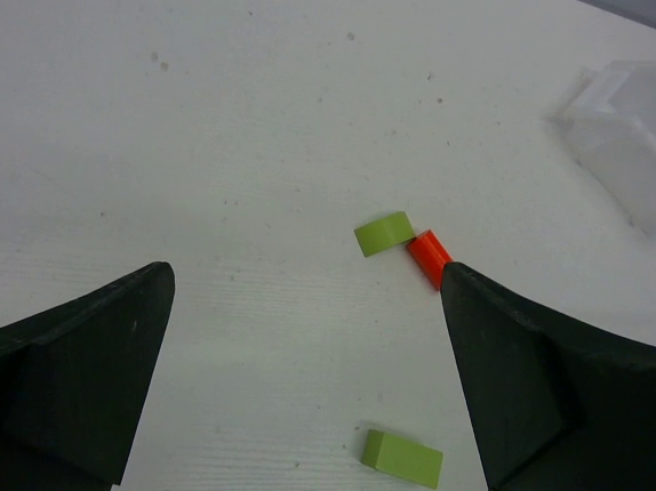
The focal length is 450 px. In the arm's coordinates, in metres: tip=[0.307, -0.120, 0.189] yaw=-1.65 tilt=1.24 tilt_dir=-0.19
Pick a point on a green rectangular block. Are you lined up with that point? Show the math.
Green rectangular block: pixel (394, 456)
Spot straight below the gripper: (233, 348)
Offset right in the picture ≈ 0.115 m
Offset up in the picture ≈ -0.071 m
Picture right, in the arm's axes = (cos(yaw), sin(yaw)) = (cos(-1.65), sin(-1.65)) = (-0.079, -0.997)
Picture up, in the arm's axes = (-sin(yaw), cos(yaw)) = (0.997, -0.079)
Move = offset right × picture right + offset up × picture up = 0.115 × (-0.079, -0.997) + (-0.071) × (0.997, -0.079) = (-0.080, -0.109) m
Target = tip + move = (0.307, -0.120) + (-0.080, -0.109) = (0.227, -0.229) m
Length of the move = √((-0.080)² + (-0.109)²) = 0.135 m
Lined up (within 0.02 m)? 0.135 ≥ 0.02, so no
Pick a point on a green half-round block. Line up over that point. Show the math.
Green half-round block: pixel (390, 231)
Spot straight below the gripper: (233, 348)
Offset right in the picture ≈ 0.119 m
Offset up in the picture ≈ 0.096 m
Picture right, in the arm's axes = (cos(yaw), sin(yaw)) = (cos(-1.65), sin(-1.65)) = (-0.079, -0.997)
Picture up, in the arm's axes = (-sin(yaw), cos(yaw)) = (0.997, -0.079)
Move = offset right × picture right + offset up × picture up = 0.119 × (-0.079, -0.997) + 0.096 × (0.997, -0.079) = (0.086, -0.126) m
Target = tip + move = (0.307, -0.120) + (0.086, -0.126) = (0.393, -0.246) m
Length of the move = √(0.086² + (-0.126)²) = 0.153 m
Lined up before moving (within 0.02 m)? 0.153 ≥ 0.02, so no
